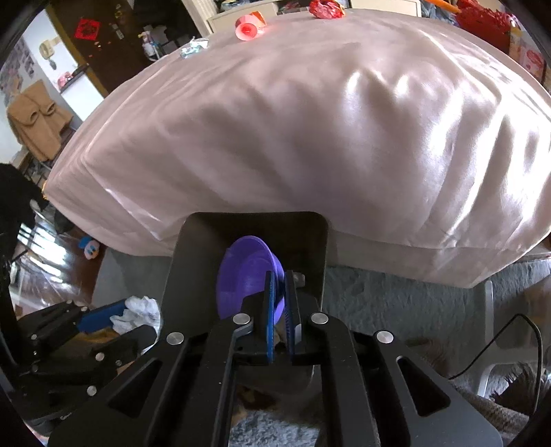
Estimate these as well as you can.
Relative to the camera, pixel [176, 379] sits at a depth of 5 centimetres.
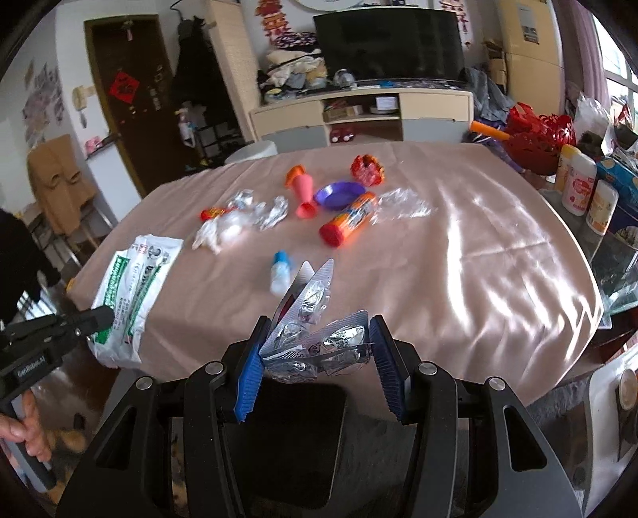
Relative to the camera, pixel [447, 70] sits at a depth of 122 centimetres.
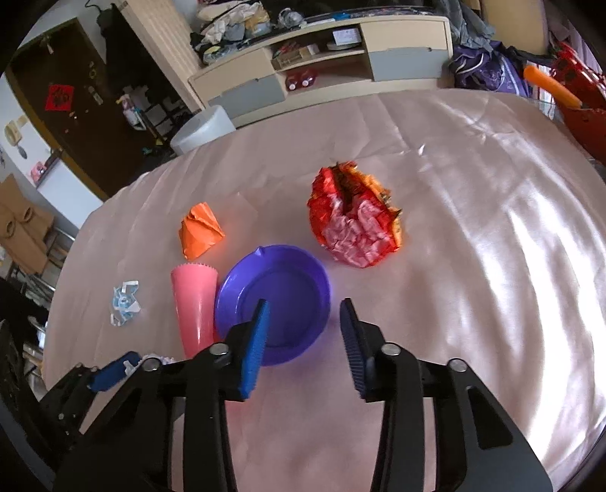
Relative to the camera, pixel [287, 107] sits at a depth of 118 centimetres.
